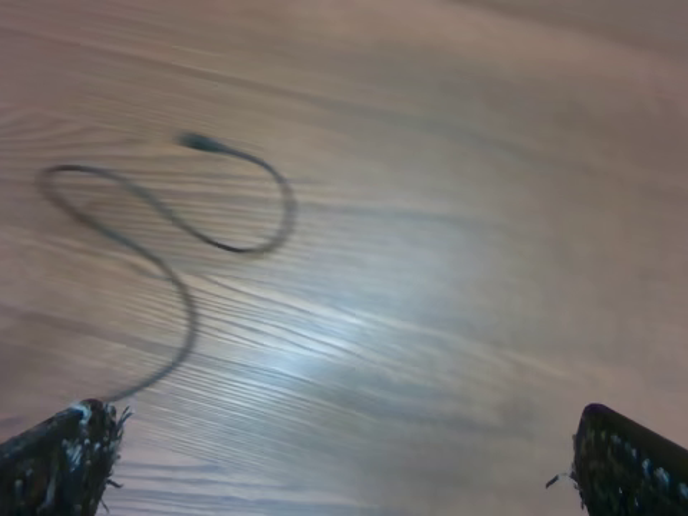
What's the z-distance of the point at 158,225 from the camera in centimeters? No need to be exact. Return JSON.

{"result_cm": 46}

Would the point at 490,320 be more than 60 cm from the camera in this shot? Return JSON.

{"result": false}

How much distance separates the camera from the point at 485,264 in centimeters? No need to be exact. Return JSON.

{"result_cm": 46}

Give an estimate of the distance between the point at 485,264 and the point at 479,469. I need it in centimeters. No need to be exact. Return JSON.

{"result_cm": 19}

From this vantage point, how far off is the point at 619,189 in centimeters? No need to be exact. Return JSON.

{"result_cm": 48}

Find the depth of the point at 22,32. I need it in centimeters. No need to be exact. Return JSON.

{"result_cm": 50}

